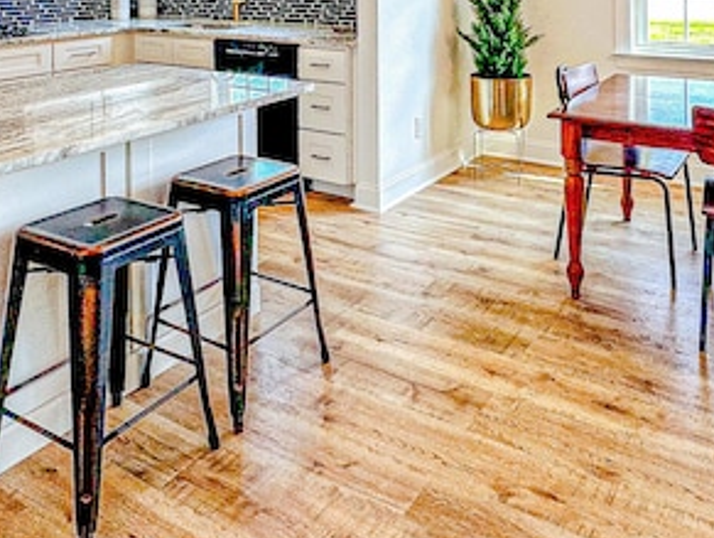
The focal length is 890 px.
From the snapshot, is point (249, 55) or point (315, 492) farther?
point (249, 55)

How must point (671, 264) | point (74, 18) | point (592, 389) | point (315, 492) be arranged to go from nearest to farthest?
point (315, 492) < point (592, 389) < point (671, 264) < point (74, 18)

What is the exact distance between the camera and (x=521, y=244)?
171 inches

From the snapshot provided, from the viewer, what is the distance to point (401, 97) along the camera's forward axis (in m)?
5.07

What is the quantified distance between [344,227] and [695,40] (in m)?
2.45

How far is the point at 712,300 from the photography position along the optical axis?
362cm

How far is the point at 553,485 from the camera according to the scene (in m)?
2.41

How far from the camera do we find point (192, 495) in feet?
7.82

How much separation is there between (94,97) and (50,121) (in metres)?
0.38

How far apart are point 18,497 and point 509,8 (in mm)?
4095

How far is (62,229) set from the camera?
7.33 ft

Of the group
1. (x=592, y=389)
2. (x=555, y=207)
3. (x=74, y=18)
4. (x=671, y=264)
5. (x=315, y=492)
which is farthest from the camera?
(x=74, y=18)

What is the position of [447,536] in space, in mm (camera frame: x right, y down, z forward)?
(219, 631, 2212)

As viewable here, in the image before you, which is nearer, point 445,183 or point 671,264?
point 671,264

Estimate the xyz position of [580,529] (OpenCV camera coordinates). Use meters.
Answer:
(0.54, 0.62, 2.23)

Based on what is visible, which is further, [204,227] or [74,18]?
[74,18]

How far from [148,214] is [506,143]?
13.5 ft

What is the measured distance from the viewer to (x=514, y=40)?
5346 millimetres

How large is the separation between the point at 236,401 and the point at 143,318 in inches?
17.8

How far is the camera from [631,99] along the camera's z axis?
364 cm

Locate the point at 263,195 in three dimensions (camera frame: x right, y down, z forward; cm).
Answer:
(-29, -23, 275)

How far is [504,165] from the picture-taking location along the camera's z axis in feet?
19.4

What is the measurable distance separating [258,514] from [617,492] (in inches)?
36.2
